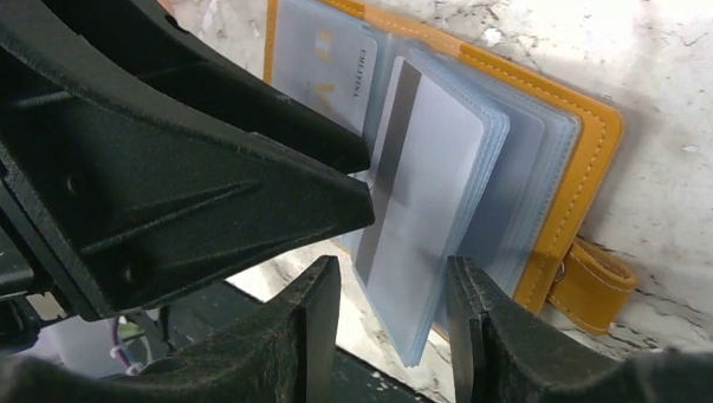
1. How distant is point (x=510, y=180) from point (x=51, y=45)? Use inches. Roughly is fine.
That's roughly 5 inches.
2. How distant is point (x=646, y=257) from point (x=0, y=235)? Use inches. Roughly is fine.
That's roughly 7 inches.
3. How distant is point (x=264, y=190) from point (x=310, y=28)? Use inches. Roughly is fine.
That's roughly 3 inches.
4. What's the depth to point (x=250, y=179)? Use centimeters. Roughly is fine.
Roughly 15 centimeters.
